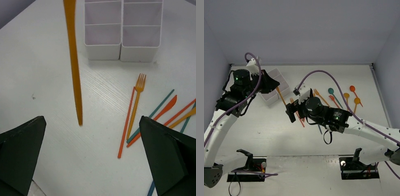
How far is the tray @ [122, 52] from where the picture was taken? -> approx. 0.419 metres
How far is pixel [48, 94] from where the picture was taken? -> approx. 0.442 metres
How far is pixel [13, 89] from where the picture was taken? -> approx. 0.453 metres
How far is pixel [35, 45] from where the picture was taken? -> approx. 0.500 metres
How far is pixel [28, 164] from where the picture was taken? -> approx. 0.111 metres
How far is pixel [123, 111] from where the picture was taken? -> approx. 0.417 metres
What is the depth value of pixel [133, 28]? -> approx. 0.398 metres
I want to know how far pixel [26, 183] is from the camera. -> approx. 0.108 metres
